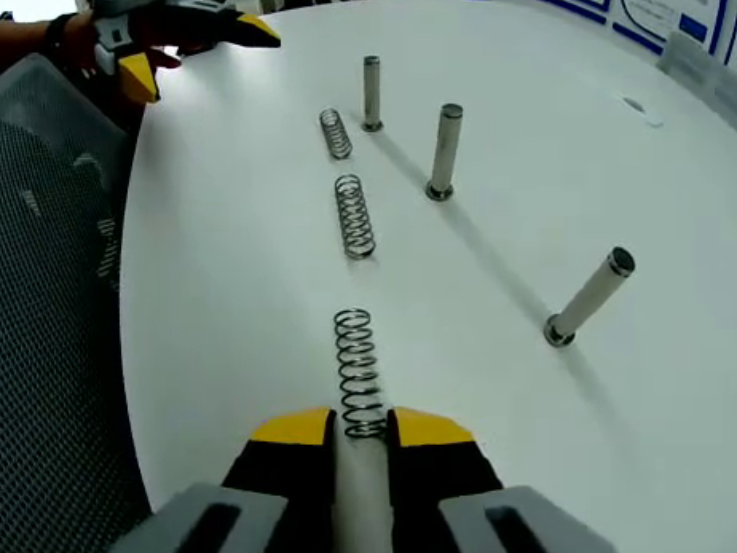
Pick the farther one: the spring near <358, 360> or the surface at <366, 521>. The more distant is the spring near <358, 360>.
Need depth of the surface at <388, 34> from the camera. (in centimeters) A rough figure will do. Estimated at 41 centimeters.
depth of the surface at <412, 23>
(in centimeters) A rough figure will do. 46 centimeters or so.
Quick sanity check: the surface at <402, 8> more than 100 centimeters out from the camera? no
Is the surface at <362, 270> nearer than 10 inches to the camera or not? yes
